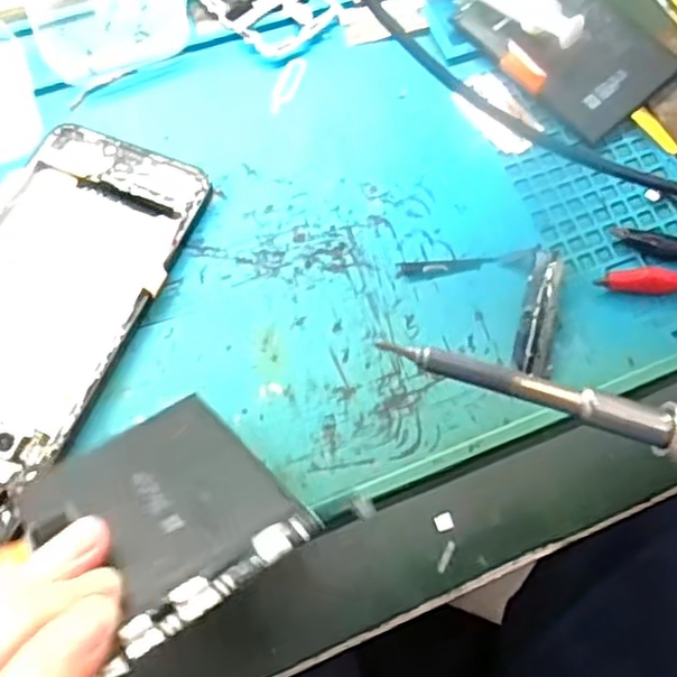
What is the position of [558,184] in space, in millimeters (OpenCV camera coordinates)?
(92, -64, 313)

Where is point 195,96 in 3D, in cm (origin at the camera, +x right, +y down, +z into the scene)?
(-6.2, -10.6, 33.2)

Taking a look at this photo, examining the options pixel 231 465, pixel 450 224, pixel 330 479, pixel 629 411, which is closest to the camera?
pixel 629 411

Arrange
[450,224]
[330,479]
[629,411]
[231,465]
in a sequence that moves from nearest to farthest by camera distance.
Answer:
[629,411]
[231,465]
[330,479]
[450,224]

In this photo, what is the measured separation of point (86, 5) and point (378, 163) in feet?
0.510

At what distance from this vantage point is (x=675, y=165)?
31.1cm

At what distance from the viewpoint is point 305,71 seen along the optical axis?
0.334 meters

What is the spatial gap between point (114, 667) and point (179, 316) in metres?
0.129

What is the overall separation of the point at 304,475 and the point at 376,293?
0.072m

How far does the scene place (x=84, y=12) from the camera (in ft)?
1.123

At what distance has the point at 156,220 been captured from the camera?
30.6 centimetres

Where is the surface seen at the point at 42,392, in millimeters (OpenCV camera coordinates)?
(-103, 17, 285)

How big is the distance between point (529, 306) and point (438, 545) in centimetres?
9.0

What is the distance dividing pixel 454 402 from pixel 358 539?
0.186 feet

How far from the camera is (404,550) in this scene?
273 mm

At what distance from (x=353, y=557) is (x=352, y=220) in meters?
0.125

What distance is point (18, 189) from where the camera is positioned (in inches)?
12.28

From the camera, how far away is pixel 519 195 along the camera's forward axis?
312 millimetres

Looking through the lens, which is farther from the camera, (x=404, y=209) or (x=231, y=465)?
(x=404, y=209)

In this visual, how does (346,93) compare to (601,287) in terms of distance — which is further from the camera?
(346,93)

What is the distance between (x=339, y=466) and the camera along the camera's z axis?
281 millimetres

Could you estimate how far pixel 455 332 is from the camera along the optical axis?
295mm

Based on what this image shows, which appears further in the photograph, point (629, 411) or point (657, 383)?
point (657, 383)
